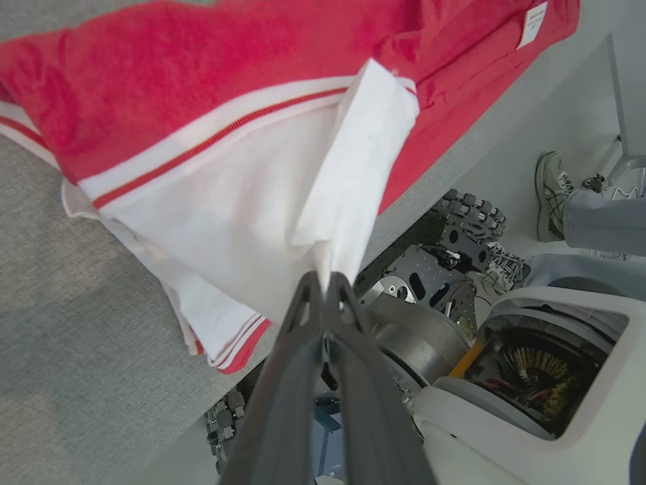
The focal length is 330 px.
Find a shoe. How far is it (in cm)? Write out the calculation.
Position in the image: (555, 187)
Edge pixels: (553, 151), (556, 240)
Span in pixels = √((556 − 553)² + (240 − 151)²) = 89 px
Physical span ≈ 27.9 cm
Distance = focal length × physical span ÷ span in pixels = 330 × 27.9 ÷ 89 = 103.4 cm
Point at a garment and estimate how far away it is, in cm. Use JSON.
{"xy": [175, 100], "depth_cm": 14.8}
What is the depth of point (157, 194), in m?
0.15
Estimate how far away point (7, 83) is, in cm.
11.4
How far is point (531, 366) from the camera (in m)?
0.35
